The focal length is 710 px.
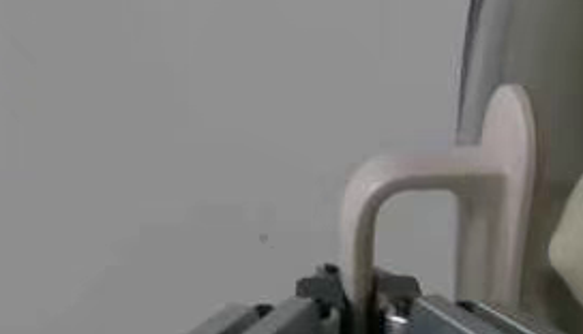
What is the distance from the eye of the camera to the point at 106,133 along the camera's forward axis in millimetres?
494

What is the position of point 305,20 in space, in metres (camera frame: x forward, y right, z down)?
(0.475, 0.010, -0.100)

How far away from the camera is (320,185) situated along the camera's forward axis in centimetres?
49.4

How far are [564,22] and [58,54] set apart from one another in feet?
1.12

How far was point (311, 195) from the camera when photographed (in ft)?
1.63

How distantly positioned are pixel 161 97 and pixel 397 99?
163 mm

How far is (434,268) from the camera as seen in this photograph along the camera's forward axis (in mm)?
501

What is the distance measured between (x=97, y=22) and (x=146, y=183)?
0.12 m

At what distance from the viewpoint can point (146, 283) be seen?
1.679ft

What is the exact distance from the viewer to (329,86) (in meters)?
0.48

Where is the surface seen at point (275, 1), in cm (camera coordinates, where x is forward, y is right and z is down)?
(47.3, -1.1, -11.3)

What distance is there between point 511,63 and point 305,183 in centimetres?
22.0

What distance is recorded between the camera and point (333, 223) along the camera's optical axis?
499 mm

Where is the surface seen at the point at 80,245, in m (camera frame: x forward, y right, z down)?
(0.509, -0.149, 0.054)

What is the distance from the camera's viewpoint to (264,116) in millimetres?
487

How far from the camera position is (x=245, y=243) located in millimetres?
503

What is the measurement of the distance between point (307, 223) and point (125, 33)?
182mm

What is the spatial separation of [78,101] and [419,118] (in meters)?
0.24
